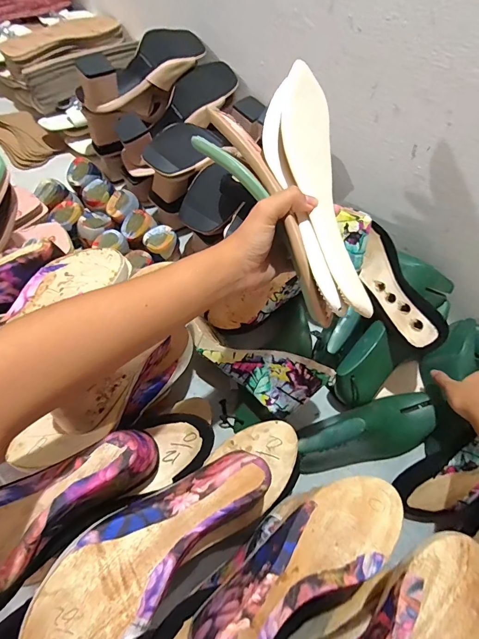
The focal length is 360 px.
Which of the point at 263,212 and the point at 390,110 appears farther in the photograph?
the point at 390,110

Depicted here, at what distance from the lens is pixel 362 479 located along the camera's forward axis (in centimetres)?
33.7

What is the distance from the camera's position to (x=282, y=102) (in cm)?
32.5

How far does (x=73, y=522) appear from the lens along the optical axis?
32.4cm

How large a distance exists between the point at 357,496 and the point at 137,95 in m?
0.67

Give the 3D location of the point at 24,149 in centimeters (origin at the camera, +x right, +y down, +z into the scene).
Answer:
(-45.5, -36.1, 75.8)

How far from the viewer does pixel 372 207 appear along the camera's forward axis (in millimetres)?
619

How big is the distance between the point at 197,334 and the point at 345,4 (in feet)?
1.53

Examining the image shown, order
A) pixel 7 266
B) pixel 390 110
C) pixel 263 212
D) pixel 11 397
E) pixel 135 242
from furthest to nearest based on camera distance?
pixel 135 242, pixel 390 110, pixel 7 266, pixel 263 212, pixel 11 397

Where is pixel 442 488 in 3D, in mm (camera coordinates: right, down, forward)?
(266, 222, 468)

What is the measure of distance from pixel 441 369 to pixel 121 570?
0.49 meters

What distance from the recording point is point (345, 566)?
0.30 meters

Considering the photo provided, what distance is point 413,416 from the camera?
1.700ft

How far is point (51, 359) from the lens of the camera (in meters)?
0.23

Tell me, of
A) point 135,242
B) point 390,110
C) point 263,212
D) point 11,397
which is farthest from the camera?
point 135,242

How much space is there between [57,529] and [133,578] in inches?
3.43

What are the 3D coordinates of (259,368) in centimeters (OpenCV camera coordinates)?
(2.7, 6.7, 48.8)

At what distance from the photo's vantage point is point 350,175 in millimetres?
612

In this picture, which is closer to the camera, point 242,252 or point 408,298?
point 242,252

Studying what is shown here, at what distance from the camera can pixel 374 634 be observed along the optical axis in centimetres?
28.9

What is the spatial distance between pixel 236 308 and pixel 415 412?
1.011 ft

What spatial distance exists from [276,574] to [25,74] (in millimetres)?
927

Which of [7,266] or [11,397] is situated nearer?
[11,397]
